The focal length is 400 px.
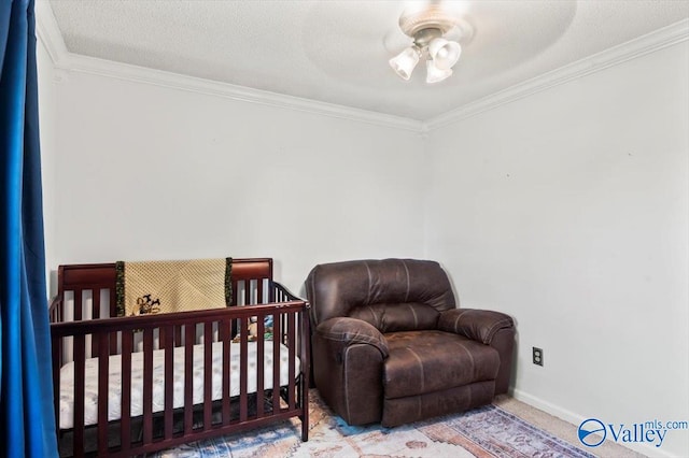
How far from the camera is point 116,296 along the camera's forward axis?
242 centimetres

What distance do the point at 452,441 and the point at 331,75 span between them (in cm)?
235

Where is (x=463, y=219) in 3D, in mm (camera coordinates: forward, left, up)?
(3303, -986, 76)

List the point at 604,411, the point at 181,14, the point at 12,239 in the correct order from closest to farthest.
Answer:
1. the point at 12,239
2. the point at 181,14
3. the point at 604,411

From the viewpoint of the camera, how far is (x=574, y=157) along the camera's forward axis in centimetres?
247

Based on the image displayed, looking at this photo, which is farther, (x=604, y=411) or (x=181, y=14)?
(x=604, y=411)

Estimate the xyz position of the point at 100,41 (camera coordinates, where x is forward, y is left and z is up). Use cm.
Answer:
(221, 135, 104)

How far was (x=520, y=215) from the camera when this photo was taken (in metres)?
2.82

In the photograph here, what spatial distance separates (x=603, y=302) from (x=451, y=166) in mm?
1595

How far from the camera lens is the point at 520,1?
1.78 meters

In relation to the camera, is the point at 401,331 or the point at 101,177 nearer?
the point at 101,177

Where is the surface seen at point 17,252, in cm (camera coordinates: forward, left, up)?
(115, 94, -7)

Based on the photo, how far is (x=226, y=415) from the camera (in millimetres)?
2031

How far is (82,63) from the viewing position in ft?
7.93

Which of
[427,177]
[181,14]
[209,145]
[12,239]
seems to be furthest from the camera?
[427,177]

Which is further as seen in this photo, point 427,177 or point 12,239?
point 427,177

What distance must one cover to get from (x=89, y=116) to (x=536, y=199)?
9.63 ft

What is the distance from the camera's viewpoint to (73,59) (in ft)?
7.83

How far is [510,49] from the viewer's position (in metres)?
2.24

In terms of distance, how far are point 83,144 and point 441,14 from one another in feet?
7.18

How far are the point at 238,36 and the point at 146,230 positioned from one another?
1.36 meters

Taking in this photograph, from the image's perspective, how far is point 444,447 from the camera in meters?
2.13

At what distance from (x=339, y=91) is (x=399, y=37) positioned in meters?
0.92
